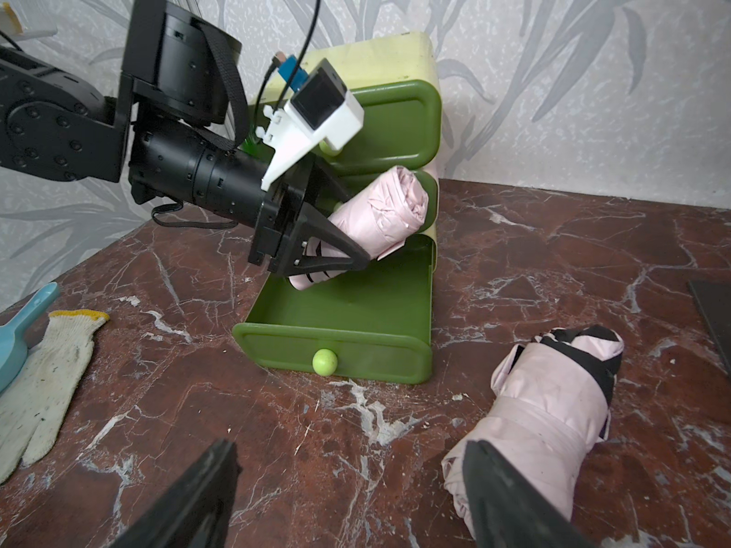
Operator: The surface at <331, 344> to the folded pink umbrella seen at <387, 204>, how far in millimetres? Reply in plain English.
Robot: The estimated distance from the folded pink umbrella seen at <387, 204> to the surface at <331, 344> is 128 millimetres.
Operator: The folded pink umbrella seen at <387, 204> is how far from the camera in millimetres? Reply in plain English.
Robot: The z-distance from the camera to the folded pink umbrella seen at <387, 204> is 261 millimetres.
Operator: Which has the lower depth value, the surface at <354, 398> or the surface at <356, 105>? Reply in plain English.
Robot: Of the two, the surface at <354, 398> and the surface at <356, 105>, the one nearest the camera is the surface at <356, 105>.
